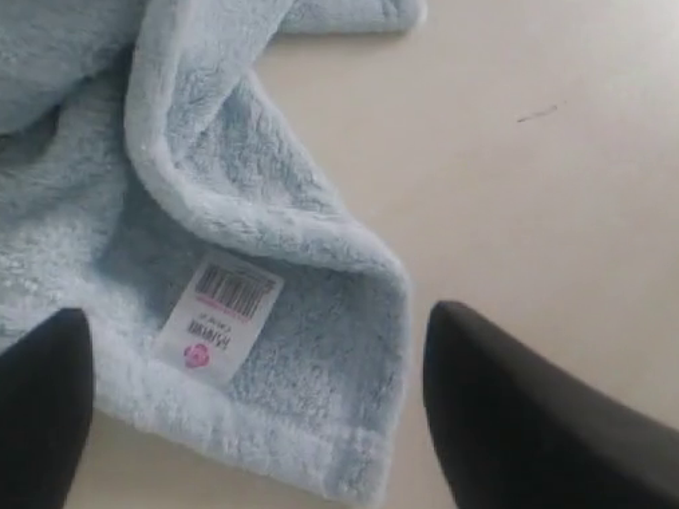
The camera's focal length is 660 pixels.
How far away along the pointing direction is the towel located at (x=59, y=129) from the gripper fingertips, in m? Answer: Roughly 0.105 meters.
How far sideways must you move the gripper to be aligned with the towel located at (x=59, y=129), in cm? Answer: Left by 6.6 centimeters.
